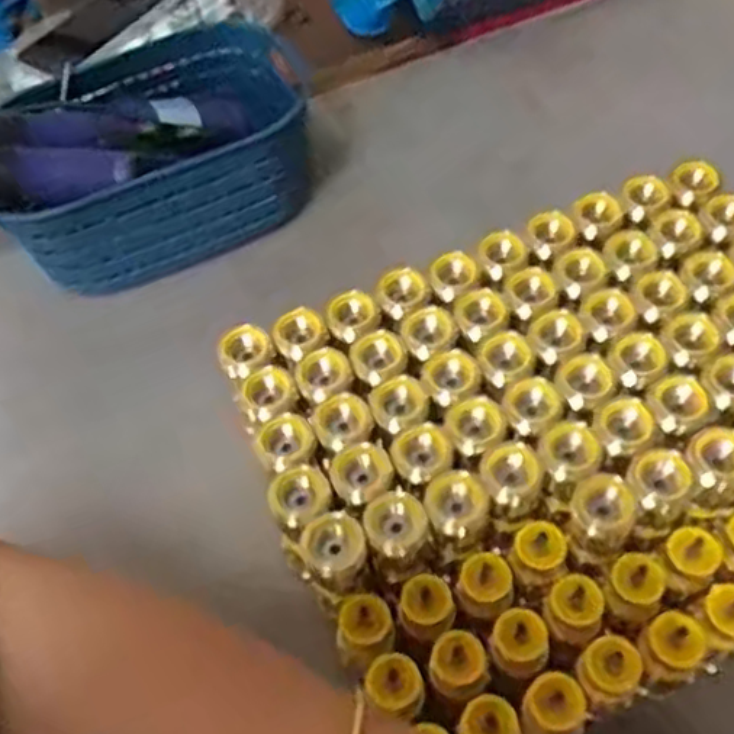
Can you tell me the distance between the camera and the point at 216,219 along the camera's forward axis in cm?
59.2

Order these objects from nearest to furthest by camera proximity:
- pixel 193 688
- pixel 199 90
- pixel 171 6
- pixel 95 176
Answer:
pixel 193 688 < pixel 95 176 < pixel 199 90 < pixel 171 6

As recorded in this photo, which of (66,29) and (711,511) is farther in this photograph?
(66,29)

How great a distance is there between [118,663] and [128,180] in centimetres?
32.1

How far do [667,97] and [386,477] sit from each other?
0.479 metres

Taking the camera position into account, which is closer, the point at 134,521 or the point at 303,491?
the point at 303,491

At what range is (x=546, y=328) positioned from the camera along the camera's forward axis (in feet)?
1.615

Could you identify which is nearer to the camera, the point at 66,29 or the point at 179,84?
the point at 179,84

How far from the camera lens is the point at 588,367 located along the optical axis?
1.552 feet

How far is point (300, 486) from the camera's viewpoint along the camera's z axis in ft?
1.476

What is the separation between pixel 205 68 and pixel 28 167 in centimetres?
15.6

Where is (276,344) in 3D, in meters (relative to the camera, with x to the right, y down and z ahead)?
(-0.050, -0.012, 0.489)

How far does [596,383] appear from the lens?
0.471 m

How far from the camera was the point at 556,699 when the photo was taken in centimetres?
40.5

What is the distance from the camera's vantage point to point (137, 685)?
32.4 cm

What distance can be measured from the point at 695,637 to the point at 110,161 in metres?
0.427

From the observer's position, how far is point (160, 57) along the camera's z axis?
623 mm

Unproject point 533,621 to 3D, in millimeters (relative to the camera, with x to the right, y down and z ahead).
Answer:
(78, 120, 423)

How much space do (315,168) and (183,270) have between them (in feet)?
0.379

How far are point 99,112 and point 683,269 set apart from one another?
0.401m

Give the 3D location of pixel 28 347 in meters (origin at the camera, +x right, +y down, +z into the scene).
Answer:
(-0.248, -0.014, 0.642)

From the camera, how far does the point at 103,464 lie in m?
0.598

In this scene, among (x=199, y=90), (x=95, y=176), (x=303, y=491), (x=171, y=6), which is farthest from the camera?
(x=171, y=6)
